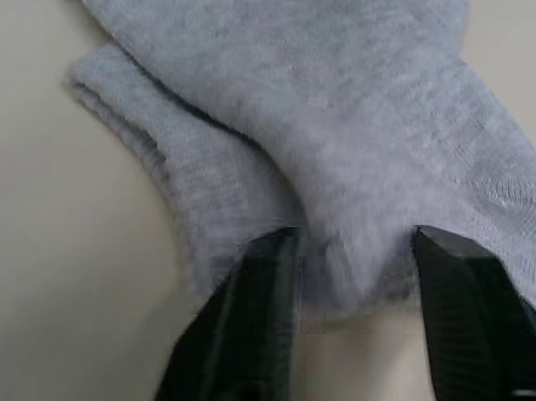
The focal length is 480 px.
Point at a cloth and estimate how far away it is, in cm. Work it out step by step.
Pixel: (286, 88)
Edges: (116, 130), (520, 130)
Size in pixels = 520 - 116 = 404 px
Real size: about 10.9 cm
Depth = focal length * real size / size in pixels = 480 * 10.9 / 404 = 13.0 cm
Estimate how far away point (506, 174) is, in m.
0.125
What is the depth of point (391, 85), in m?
0.127
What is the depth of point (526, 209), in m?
0.124
